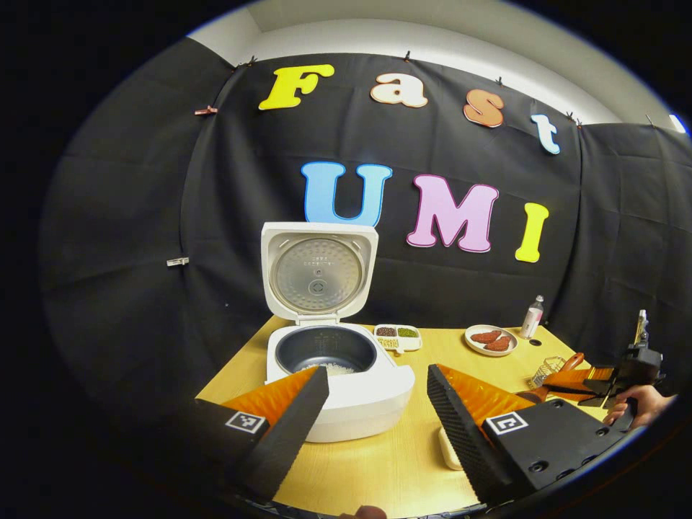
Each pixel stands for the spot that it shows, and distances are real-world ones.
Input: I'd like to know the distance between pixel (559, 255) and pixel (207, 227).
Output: 1611 millimeters
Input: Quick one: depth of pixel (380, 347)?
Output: 446 millimeters
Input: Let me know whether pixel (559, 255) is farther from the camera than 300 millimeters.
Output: yes
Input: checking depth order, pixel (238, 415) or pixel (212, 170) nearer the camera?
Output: pixel (238, 415)
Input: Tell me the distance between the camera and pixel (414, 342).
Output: 682 millimeters
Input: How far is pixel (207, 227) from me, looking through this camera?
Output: 813 millimeters
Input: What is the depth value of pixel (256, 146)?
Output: 744 millimeters
